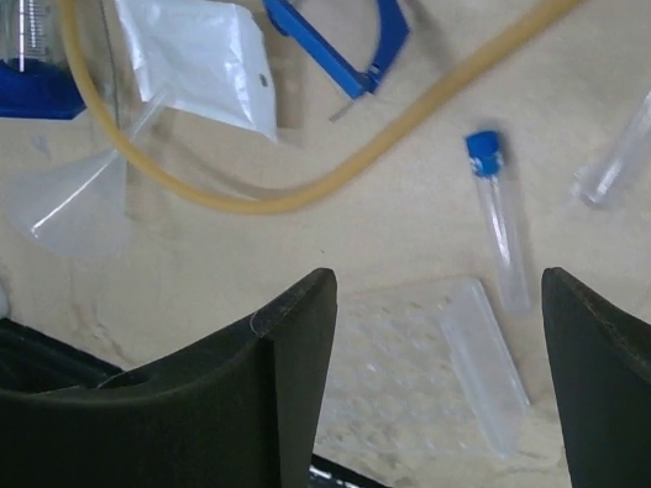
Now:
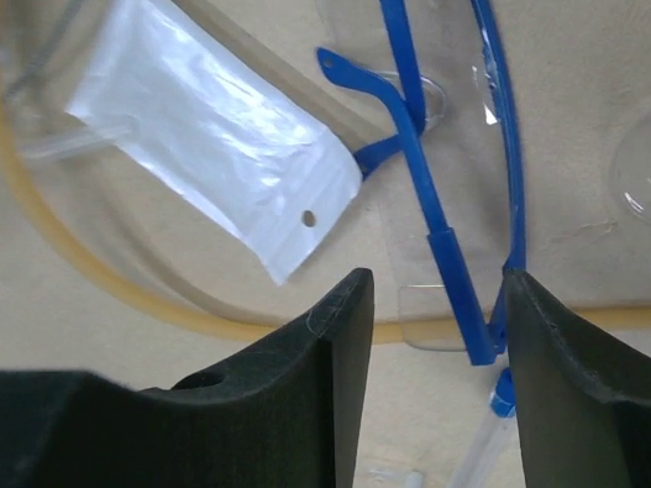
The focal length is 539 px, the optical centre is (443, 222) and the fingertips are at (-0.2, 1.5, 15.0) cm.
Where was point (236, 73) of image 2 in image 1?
[182, 6]
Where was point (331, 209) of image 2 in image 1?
[261, 58]
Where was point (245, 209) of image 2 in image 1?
[236, 101]
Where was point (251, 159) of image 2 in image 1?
[217, 61]
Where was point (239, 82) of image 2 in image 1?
[184, 11]
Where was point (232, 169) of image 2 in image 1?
[214, 76]
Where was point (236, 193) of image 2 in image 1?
[225, 92]
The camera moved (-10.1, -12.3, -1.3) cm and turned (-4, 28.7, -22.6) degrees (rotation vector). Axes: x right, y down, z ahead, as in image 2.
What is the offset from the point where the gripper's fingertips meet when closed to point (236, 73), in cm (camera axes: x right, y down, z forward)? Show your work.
Match in image 1: (182, 6)
Lens distortion: small
Without the rotation = (182, 6) rotated by (4, -28.7, 22.6) degrees = (-123, -353)
Parallax in y = -353 - 73 = -426 px
Pixels from centre = -353 - 222 = -575 px
Depth = (focal length * move down - pixels from centre * move ahead) / parallax = (539 * (-12.3) - (-575) * (-1.3)) / (-426) = (-6629.7 - 747.5) / (-426) = -7377.2 / (-426) = 17.3 cm
Right of the camera = (x - centre x) * depth / focal length = (236 - 443) * 17.3 / 539 = -6.6 cm
Down from the camera = (y - centre y) * depth / focal length = (73 - 222) * 17.3 / 539 = -4.8 cm
Offset = (right, down, depth) - fingertips = (-6.6, -4.8, 17.3) - (-0.2, 1.5, 15.0) = (-6.4, -6.3, 2.3) cm
If I closed now, would that point be between the fingertips? no
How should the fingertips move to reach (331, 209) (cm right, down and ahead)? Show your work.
Match in image 1: (261, 58)
Lens distortion: small
Without the rotation = (261, 58) rotated by (4, -28.7, 22.6) degrees = (-10, -195)
Parallax in y = -195 - 209 = -404 px
Pixels from centre = -195 - 222 = -417 px
Depth = (focal length * move down - pixels from centre * move ahead) / parallax = (539 * (-12.3) - (-417) * (-1.3)) / (-404) = (-6629.7 - 542.1) / (-404) = -7171.8 / (-404) = 17.8 cm
Right of the camera = (x - centre x) * depth / focal length = (331 - 443) * 17.8 / 539 = -3.7 cm
Down from the camera = (y - centre y) * depth / focal length = (209 - 222) * 17.8 / 539 = -0.4 cm
Offset = (right, down, depth) - fingertips = (-3.7, -0.4, 17.8) - (-0.2, 1.5, 15.0) = (-3.5, -1.9, 2.8) cm
If I closed now, would that point be between the fingertips? no
